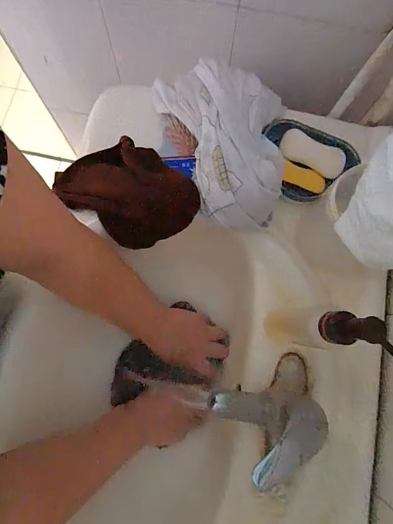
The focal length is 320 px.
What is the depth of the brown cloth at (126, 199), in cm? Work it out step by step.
Edge pixels: (83, 155), (183, 230)
Physical size ≈ 16.1 cm
Size in pixels = √((183 − 83)² + (230 − 155)²) = 125 px
Distance from the camera = focal length × physical size ÷ size in pixels = 320 × 16.1 ÷ 125 = 41.2 cm
